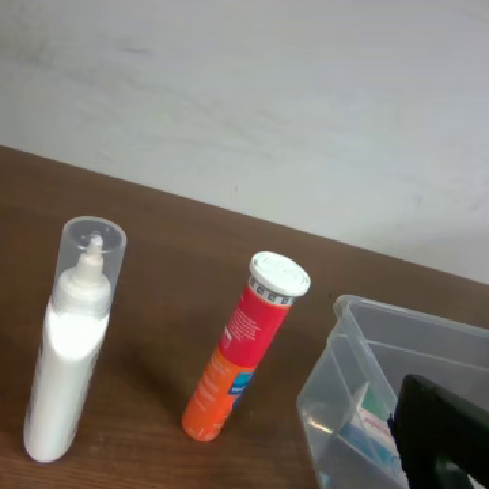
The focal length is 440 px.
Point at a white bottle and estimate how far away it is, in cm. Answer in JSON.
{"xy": [93, 242], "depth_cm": 20.0}
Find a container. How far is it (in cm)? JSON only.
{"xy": [391, 341], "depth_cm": 32.7}
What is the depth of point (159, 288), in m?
0.428
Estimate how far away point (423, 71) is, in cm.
56.2
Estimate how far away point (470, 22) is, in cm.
53.5
